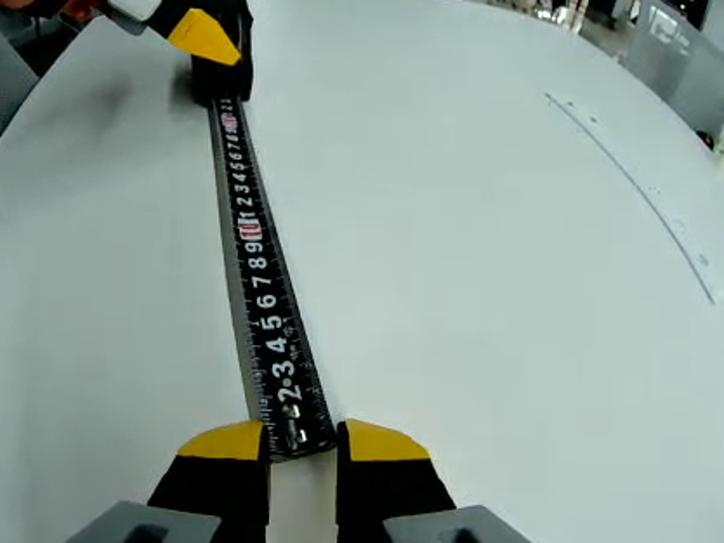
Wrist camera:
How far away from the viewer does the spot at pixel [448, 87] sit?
0.310 metres
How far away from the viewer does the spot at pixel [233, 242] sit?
0.154 metres
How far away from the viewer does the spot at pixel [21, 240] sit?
0.141 metres
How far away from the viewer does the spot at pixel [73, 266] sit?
0.142 metres
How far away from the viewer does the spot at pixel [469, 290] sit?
0.180 metres
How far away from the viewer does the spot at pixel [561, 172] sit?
0.264 metres
